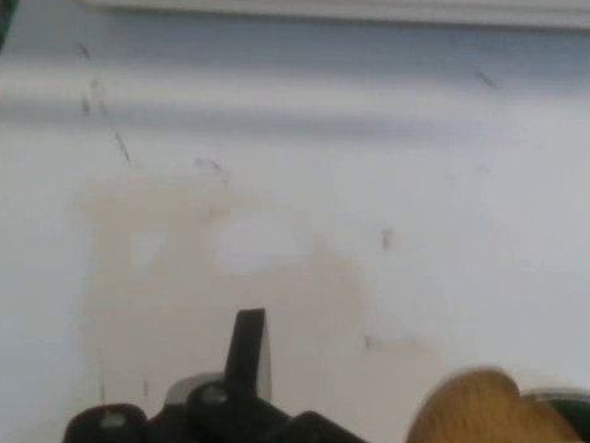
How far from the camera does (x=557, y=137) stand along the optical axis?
0.547m

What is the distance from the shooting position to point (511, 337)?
462 millimetres

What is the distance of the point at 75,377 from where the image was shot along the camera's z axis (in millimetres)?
434

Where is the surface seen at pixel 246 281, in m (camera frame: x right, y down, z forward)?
(-0.029, 0.036, 0.470)

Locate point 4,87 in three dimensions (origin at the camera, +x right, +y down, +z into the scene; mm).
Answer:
(-202, -93, 544)

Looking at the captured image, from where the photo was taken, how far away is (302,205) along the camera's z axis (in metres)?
0.503

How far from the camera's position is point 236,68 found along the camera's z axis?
56.6cm

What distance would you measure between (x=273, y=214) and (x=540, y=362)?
0.593 ft

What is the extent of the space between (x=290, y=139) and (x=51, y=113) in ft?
0.538

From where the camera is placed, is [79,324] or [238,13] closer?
[79,324]

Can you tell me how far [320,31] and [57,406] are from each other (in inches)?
12.92

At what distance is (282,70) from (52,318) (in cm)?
23.9

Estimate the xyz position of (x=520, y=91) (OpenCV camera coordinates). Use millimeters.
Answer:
(164, -95, 569)

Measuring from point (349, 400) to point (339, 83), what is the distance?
236 millimetres

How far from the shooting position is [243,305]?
46.1 centimetres

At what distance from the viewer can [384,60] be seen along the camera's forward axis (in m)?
0.579

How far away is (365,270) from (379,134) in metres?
0.109

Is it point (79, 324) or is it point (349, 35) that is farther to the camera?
point (349, 35)

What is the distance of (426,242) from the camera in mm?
493

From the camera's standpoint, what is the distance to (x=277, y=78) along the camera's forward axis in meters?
0.562

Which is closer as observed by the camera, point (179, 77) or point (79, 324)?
point (79, 324)
